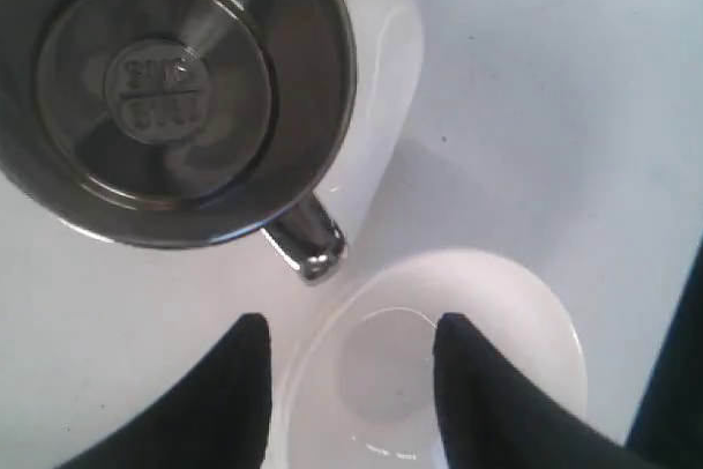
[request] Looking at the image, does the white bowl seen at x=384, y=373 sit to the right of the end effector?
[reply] yep
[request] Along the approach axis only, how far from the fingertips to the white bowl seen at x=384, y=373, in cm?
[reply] The approach-axis offset between the TCP and the white bowl seen at x=384, y=373 is 9.9 centimeters.
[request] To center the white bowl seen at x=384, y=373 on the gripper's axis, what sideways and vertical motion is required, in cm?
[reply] In gripper coordinates, pointing the fingers straight at the white bowl seen at x=384, y=373 calls for a shift of 1.5 centimeters right and 8.0 centimeters down.
